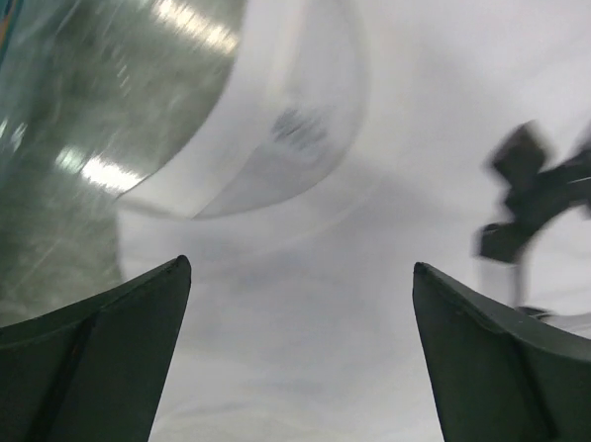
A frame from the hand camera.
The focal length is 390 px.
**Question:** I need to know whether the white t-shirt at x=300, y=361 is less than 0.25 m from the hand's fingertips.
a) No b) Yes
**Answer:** b)

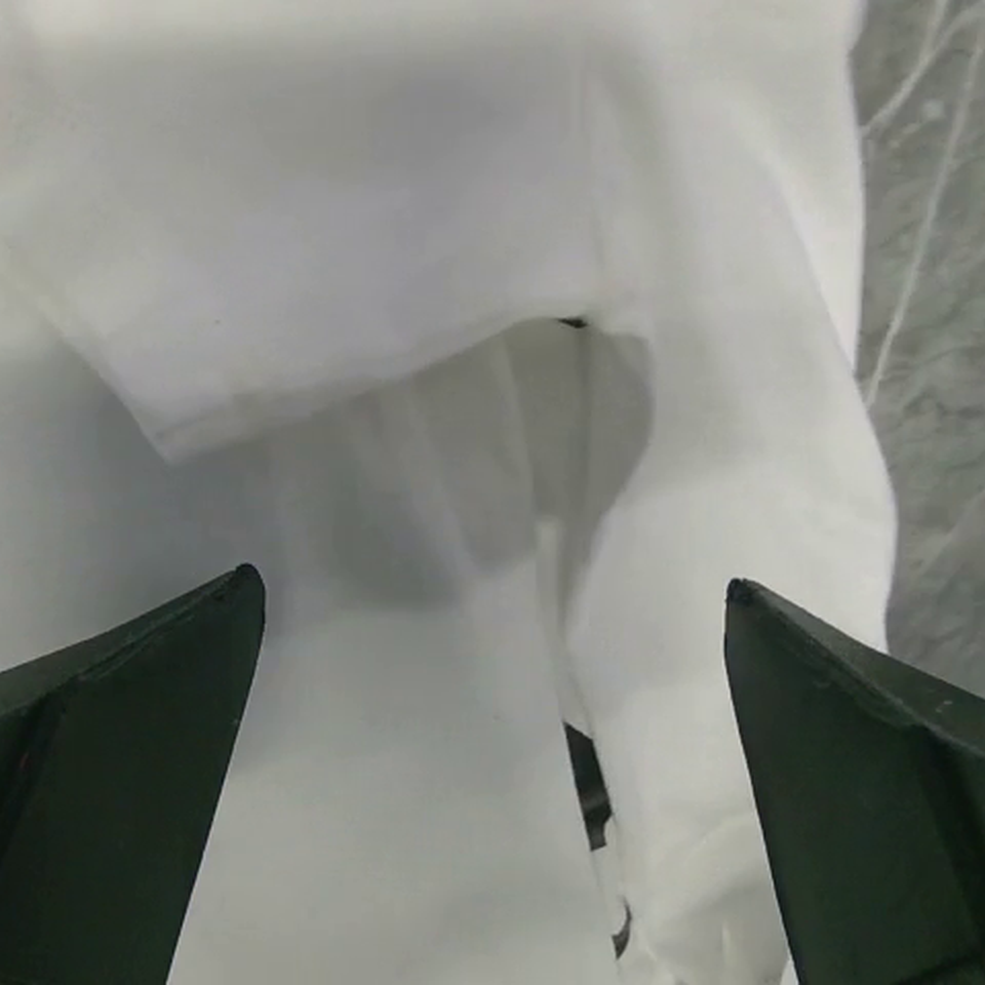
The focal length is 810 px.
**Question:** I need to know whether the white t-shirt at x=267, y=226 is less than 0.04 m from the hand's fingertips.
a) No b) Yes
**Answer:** a)

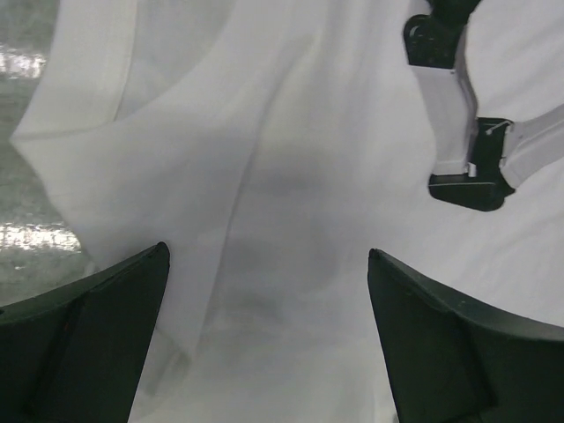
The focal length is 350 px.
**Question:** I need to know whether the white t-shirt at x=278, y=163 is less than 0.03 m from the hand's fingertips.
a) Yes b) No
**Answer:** b)

